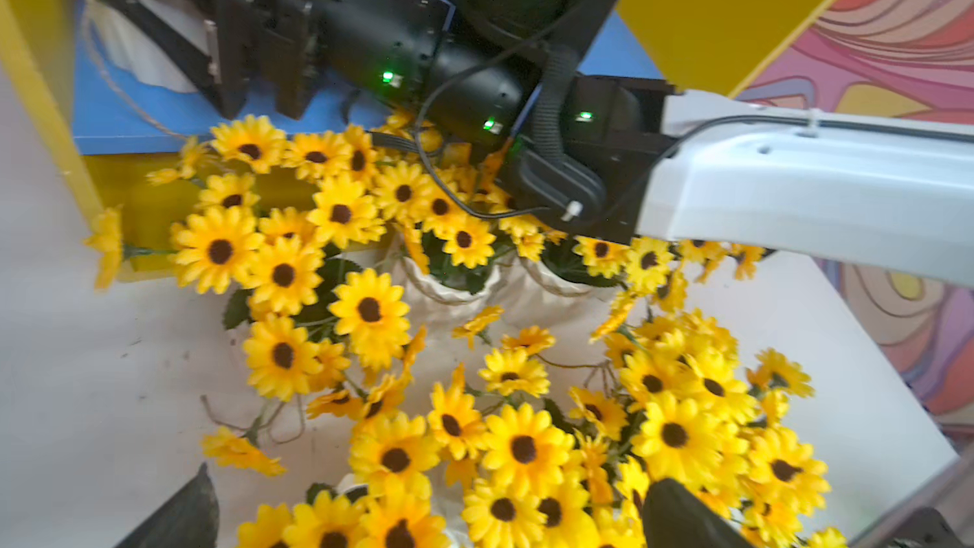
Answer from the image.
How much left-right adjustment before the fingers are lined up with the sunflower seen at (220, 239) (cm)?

9.4 cm to the left, more or less.

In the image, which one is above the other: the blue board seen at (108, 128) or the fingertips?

The blue board seen at (108, 128) appears above the fingertips in the image.

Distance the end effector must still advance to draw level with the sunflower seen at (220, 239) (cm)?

Close to 11.6 cm.

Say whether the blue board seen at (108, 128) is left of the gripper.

Yes

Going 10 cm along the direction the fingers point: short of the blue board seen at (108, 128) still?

Yes

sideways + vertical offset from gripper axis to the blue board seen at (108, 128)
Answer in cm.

It's 16.4 cm to the left and 4.2 cm up in the gripper's frame.

